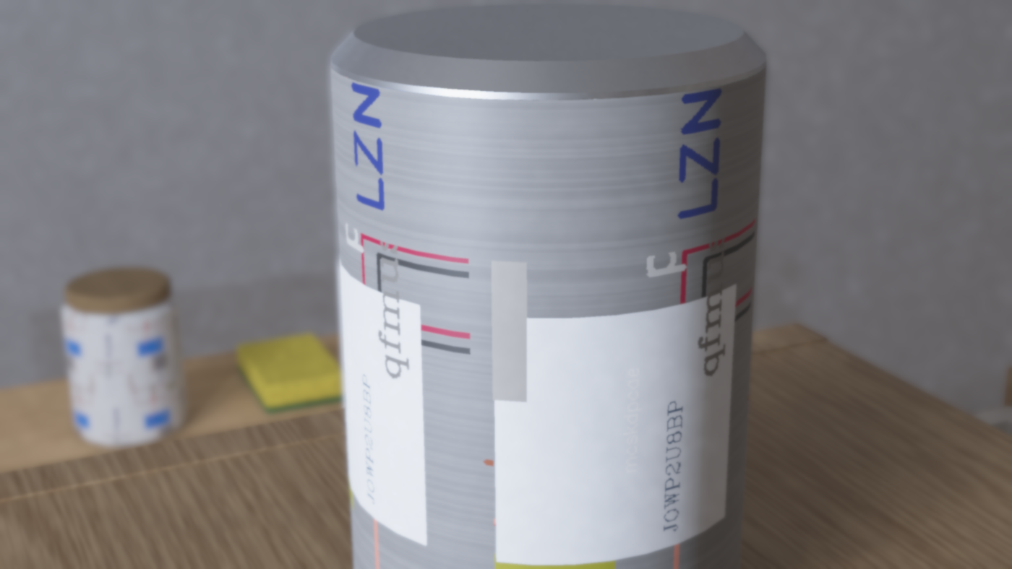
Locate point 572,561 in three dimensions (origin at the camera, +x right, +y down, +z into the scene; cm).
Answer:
(1.1, 4.5, 22.7)

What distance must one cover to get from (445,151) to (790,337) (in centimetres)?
21.5

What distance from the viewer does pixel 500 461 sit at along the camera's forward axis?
222mm

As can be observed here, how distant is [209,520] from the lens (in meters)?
0.300

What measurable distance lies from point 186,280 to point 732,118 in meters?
2.336

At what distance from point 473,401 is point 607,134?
48 millimetres

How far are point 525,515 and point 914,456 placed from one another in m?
0.139

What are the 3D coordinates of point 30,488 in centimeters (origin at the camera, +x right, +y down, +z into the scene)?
(-10.8, 4.6, 31.4)

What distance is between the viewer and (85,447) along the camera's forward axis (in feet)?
3.646

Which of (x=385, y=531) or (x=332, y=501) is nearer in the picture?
(x=385, y=531)

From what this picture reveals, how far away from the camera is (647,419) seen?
22.2 cm

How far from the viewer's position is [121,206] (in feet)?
7.822

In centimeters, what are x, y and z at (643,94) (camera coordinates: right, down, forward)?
(2.0, -2.8, 20.4)

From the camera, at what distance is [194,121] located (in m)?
2.395

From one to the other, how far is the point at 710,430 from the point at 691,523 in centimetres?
1.7

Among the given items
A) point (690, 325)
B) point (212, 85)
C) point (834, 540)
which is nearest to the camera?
point (690, 325)

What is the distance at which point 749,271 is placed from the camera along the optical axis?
233 millimetres

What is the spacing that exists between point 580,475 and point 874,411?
0.153 metres

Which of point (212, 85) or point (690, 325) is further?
point (212, 85)

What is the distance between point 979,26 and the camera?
3.084 m

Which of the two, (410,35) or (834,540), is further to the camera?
(834,540)

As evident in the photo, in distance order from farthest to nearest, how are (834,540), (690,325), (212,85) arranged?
1. (212,85)
2. (834,540)
3. (690,325)

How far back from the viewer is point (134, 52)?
2318mm
